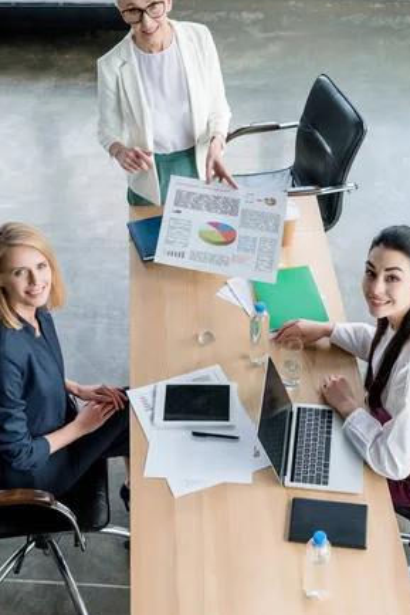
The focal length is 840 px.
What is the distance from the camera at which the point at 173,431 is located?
8.21 feet

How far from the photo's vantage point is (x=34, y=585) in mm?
3055

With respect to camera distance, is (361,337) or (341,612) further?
(361,337)

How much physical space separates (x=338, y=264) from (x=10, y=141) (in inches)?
89.1

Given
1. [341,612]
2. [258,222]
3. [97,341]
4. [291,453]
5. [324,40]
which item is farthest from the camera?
[324,40]

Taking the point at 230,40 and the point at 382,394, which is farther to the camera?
the point at 230,40

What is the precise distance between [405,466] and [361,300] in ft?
6.22

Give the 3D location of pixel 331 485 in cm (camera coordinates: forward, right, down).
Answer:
(233, 35, 49)

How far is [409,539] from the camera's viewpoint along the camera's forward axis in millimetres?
2912

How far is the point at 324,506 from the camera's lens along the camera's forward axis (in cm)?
228

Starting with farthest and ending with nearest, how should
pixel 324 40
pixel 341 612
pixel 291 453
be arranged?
1. pixel 324 40
2. pixel 291 453
3. pixel 341 612

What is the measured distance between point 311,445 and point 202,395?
0.37 meters

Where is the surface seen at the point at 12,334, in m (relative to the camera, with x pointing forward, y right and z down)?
(2.48, -0.56, 0.08)

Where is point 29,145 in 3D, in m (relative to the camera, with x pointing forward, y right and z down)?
(5.24, -1.09, -1.01)

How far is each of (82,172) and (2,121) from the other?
2.71 ft

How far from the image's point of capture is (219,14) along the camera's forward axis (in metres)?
6.63

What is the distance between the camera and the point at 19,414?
98.3 inches

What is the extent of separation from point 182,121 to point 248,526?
1690mm

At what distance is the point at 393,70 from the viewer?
5.91 metres

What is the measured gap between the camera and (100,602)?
118 inches

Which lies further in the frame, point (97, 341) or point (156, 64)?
point (97, 341)

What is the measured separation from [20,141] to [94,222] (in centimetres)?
100

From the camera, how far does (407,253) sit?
7.75 feet
